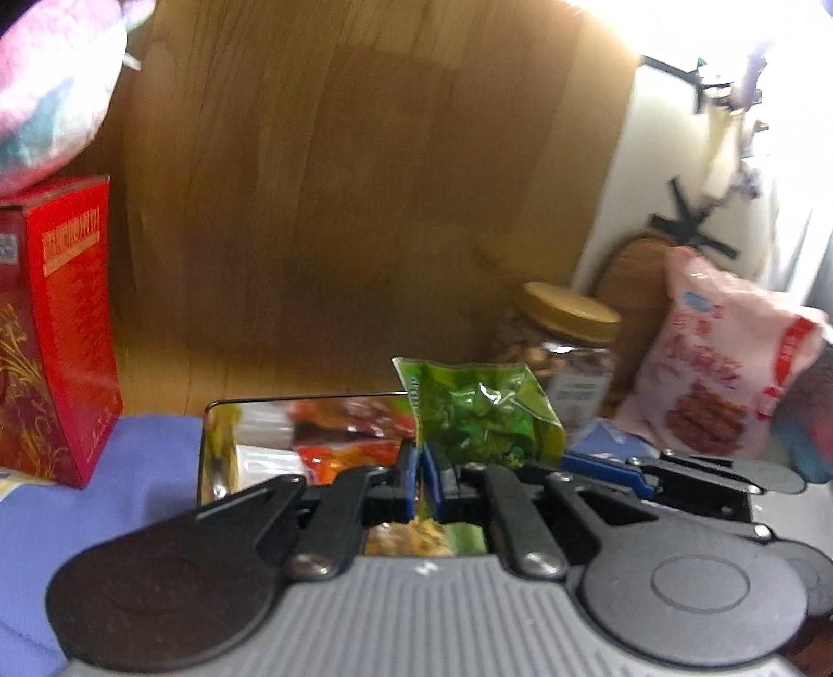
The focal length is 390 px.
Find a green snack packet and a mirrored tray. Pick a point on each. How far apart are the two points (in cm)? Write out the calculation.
Green snack packet: pixel (482, 412), depth ≈ 16.5 cm
Mirrored tray: pixel (219, 448), depth ≈ 18.3 cm
Gap across the image ≈ 13.7 cm
Depth gap = 18.3 - 16.5 = 1.8 cm
Distance = √(gap across the image² + depth gap²) = √(13.7² + 1.8²) = 13.8 cm
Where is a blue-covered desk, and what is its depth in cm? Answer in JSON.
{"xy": [136, 469], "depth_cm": 21.3}
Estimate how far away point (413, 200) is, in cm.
27.9
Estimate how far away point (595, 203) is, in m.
0.32
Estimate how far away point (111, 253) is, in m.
0.23
